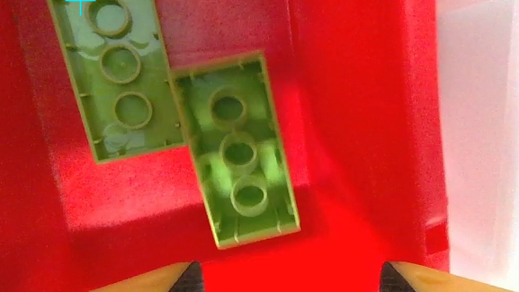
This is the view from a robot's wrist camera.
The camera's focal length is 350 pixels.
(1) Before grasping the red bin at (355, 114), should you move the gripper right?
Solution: yep
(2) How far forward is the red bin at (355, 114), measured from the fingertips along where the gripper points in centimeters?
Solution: 3.0
